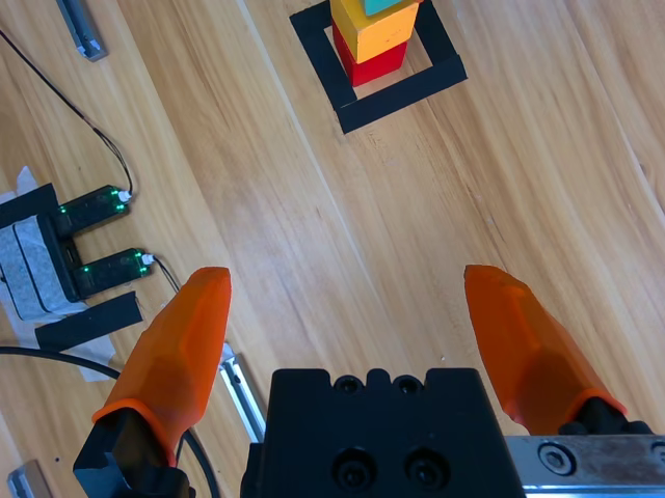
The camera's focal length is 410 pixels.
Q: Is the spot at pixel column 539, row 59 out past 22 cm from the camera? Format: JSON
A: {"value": true}
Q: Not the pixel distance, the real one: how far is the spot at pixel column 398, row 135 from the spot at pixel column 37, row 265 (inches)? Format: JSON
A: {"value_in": 11.4}
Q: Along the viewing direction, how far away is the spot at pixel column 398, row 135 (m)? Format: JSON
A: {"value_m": 0.308}
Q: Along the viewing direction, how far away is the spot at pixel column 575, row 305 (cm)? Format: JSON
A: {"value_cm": 30.2}
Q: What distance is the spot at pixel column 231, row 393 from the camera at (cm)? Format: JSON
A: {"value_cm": 30.7}
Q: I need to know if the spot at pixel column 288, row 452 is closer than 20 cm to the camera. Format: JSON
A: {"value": true}
